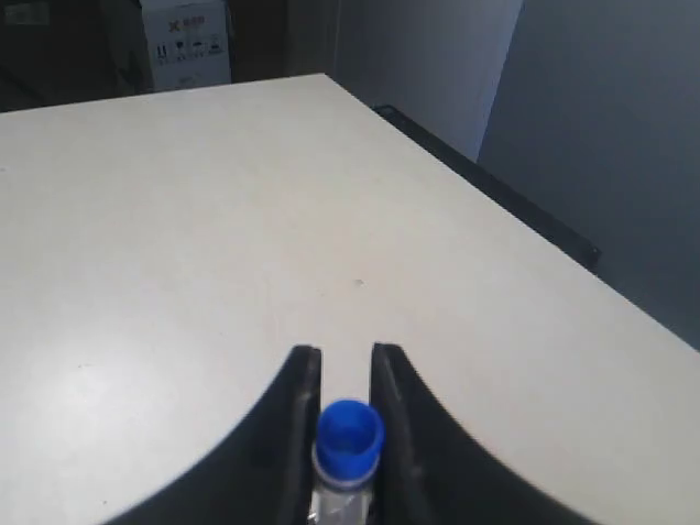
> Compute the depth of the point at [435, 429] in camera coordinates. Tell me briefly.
Approximately 0.084 metres.
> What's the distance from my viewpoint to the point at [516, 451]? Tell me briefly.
It's about 0.342 metres away.
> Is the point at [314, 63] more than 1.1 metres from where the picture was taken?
yep
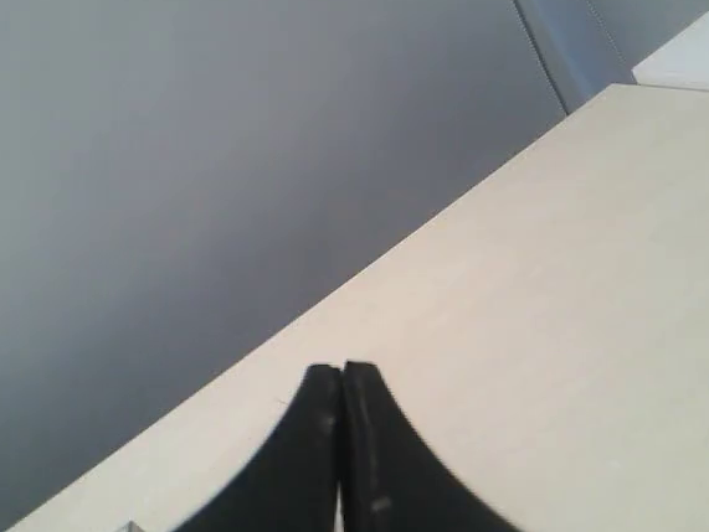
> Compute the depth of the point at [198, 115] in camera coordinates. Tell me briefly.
Approximately 0.873 metres.
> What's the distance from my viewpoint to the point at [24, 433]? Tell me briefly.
It's about 1.040 metres away.
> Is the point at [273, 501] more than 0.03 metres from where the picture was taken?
yep
